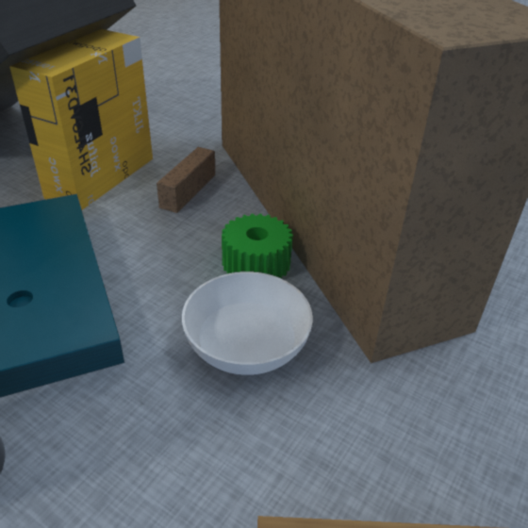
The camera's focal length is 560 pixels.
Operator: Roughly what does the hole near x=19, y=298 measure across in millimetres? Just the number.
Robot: 14
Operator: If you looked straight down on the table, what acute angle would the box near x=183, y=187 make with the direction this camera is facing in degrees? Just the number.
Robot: 22
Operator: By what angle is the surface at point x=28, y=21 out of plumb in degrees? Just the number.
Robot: 35
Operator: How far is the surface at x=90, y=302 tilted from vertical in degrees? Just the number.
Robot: 90
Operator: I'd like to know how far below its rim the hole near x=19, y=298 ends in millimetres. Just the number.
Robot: 4
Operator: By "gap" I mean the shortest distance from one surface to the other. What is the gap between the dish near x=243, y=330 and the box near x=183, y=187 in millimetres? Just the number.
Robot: 96
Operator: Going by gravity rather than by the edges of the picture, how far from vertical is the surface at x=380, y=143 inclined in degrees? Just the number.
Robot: 0
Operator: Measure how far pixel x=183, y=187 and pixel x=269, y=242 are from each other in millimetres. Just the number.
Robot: 94
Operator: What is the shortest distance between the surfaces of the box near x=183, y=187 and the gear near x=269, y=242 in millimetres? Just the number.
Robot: 56
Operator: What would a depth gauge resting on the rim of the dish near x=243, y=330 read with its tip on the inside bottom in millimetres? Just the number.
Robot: 16
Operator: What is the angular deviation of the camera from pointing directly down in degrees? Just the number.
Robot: 50
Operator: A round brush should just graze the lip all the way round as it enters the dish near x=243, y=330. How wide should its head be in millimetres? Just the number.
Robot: 66
